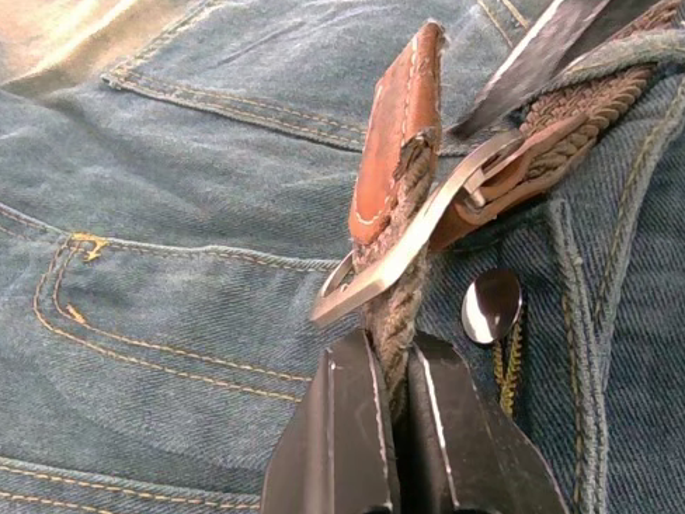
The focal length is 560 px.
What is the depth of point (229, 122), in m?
0.21
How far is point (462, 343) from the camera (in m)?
0.12
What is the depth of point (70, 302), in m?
0.17
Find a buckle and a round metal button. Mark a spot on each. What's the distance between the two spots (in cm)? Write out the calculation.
Buckle: at (419, 235), depth ≈ 8.6 cm
Round metal button: at (490, 306), depth ≈ 11.7 cm
Offset in the image plane ≈ 2.2 cm
Depth offset = 11.7 − 8.6 = 3.1 cm
Distance = √(offset in the image plane² + depth offset²) = √(2.2² + 3.1²) = 3.8 cm
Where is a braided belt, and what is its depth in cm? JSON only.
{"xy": [397, 306], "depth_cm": 8.4}
